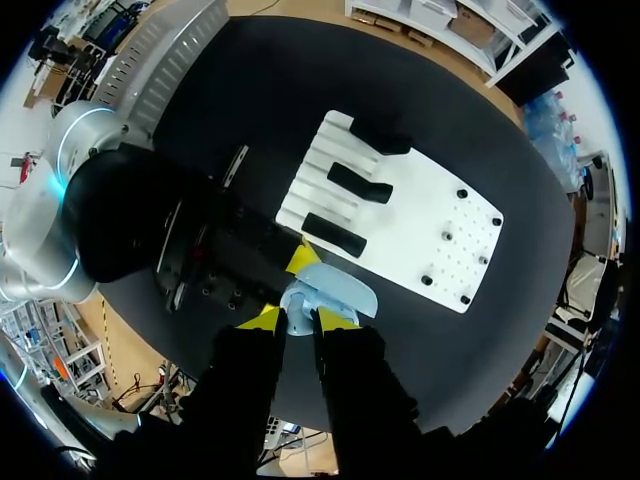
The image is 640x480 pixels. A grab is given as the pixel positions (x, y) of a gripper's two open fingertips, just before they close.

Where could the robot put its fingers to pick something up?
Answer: [[324, 250], [341, 215]]

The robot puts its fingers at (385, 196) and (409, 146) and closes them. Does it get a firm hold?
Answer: No

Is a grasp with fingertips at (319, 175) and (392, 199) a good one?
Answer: Yes

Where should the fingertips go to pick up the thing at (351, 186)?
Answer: [[348, 203], [364, 168]]

